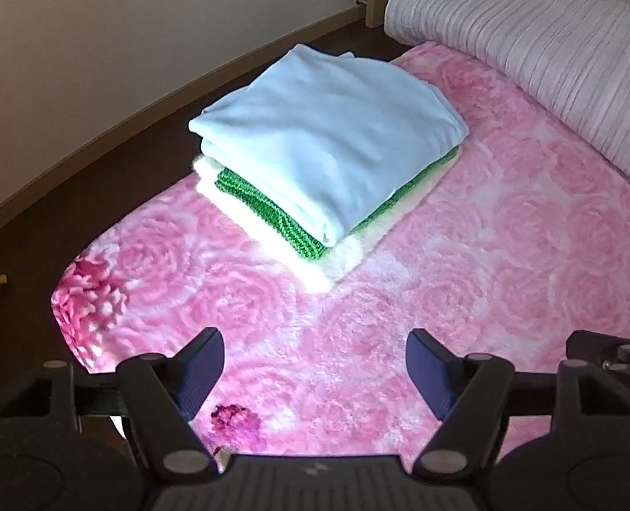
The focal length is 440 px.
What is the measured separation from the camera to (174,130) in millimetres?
1473

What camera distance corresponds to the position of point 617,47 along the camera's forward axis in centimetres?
65.6

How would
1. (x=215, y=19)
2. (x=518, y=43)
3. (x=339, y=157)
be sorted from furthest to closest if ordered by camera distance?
(x=215, y=19), (x=518, y=43), (x=339, y=157)

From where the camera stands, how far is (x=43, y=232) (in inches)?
48.16

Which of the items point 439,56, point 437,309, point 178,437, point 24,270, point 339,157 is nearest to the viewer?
point 178,437

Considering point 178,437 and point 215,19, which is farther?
point 215,19

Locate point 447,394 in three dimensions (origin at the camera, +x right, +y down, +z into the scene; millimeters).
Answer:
(33, 35, 102)

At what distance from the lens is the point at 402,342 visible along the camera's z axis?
499 millimetres

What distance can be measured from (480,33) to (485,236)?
45.1 centimetres

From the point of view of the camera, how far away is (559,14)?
722mm

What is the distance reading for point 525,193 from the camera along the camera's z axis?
2.022 ft

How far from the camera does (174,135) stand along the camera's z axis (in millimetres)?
1465

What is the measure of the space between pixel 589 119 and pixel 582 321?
0.40 m

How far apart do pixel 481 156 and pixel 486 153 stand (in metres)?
0.01

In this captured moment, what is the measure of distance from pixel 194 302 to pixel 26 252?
102.7cm

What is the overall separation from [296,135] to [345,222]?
115 millimetres

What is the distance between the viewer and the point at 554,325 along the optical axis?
50.5 cm

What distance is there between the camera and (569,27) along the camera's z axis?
2.282ft

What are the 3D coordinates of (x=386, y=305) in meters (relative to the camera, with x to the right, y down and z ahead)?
(0.086, 0.060, 0.525)

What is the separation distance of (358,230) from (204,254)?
19.4 centimetres

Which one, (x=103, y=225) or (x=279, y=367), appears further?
(x=103, y=225)

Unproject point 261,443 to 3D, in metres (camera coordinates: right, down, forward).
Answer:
(-0.055, 0.198, 0.431)

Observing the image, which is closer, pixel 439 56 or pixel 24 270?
pixel 439 56
